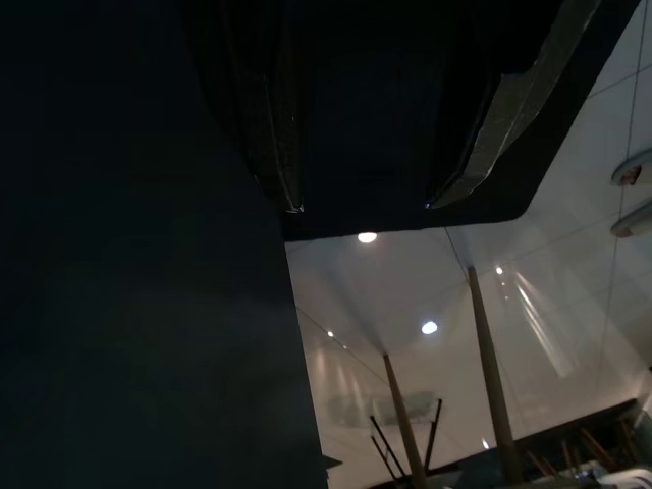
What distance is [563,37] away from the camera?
0.204 feet

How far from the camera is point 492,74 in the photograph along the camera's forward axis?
66mm

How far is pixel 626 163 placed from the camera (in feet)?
3.800

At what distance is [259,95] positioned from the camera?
7.2 cm

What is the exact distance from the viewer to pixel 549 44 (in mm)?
63

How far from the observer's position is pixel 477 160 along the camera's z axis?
0.270 feet

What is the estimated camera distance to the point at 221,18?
2.48 inches

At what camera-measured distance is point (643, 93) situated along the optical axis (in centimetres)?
98.2

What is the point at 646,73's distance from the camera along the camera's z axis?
942 mm
